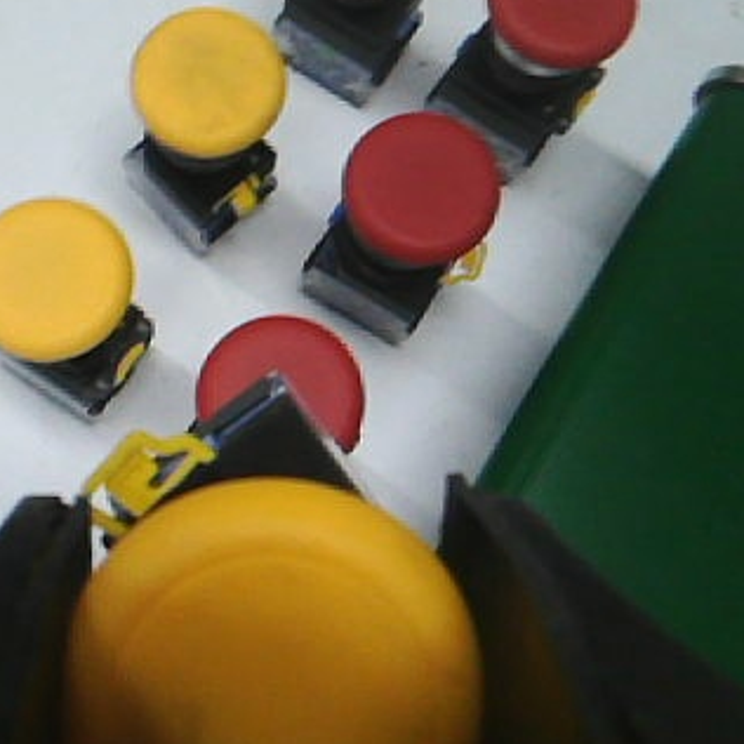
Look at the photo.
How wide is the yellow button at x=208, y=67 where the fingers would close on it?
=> 3.6 centimeters
